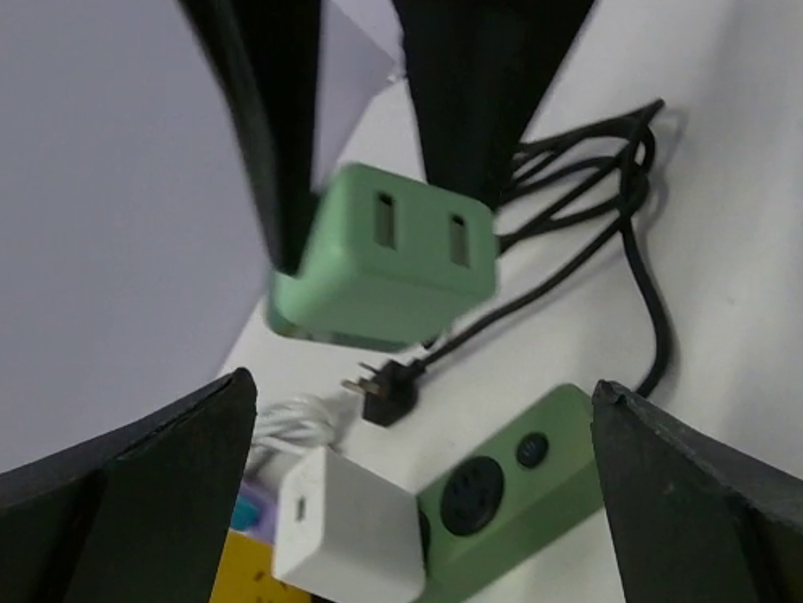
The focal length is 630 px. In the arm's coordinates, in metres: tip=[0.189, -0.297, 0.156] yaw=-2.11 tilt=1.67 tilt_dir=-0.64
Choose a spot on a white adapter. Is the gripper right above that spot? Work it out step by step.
White adapter: at (347, 536)
Where the gripper would land: (422, 393)
Gap right in the picture ≈ -0.106 m
Gap up in the picture ≈ 0.027 m (measured in the arm's xy plane; from this camera angle, the point appears below the landing spot)
Picture right, in the arm's axes = (cos(yaw), sin(yaw)) = (cos(-2.11), sin(-2.11)) = (-0.513, -0.858)
Picture up, in the arm's axes = (-sin(yaw), cos(yaw)) = (0.858, -0.513)
Move = gap right × picture right + gap up × picture up = -0.106 × (-0.513, -0.858) + 0.027 × (0.858, -0.513) = (0.078, 0.077) m
Target = tip + move = (0.189, -0.297) + (0.078, 0.077) = (0.267, -0.220) m
Distance to move = √(0.078² + 0.077²) = 0.110 m
Lined up (within 0.02 m)? 0.110 ≥ 0.02, so no
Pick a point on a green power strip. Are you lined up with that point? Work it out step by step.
Green power strip: at (540, 452)
Where the gripper would land: (422, 393)
Gap right in the picture ≈ -0.040 m (measured in the arm's xy plane; from this camera angle, the point appears right of the landing spot)
Gap up in the picture ≈ 0.060 m (measured in the arm's xy plane; from this camera angle, the point appears below the landing spot)
Picture right, in the arm's axes = (cos(yaw), sin(yaw)) = (cos(-2.11), sin(-2.11)) = (-0.513, -0.858)
Picture up, in the arm's axes = (-sin(yaw), cos(yaw)) = (0.858, -0.513)
Move = gap right × picture right + gap up × picture up = -0.040 × (-0.513, -0.858) + 0.060 × (0.858, -0.513) = (0.072, 0.004) m
Target = tip + move = (0.189, -0.297) + (0.072, 0.004) = (0.261, -0.293) m
Distance to move = √(0.072² + 0.004²) = 0.072 m
Lined up (within 0.02 m)? 0.072 ≥ 0.02, so no
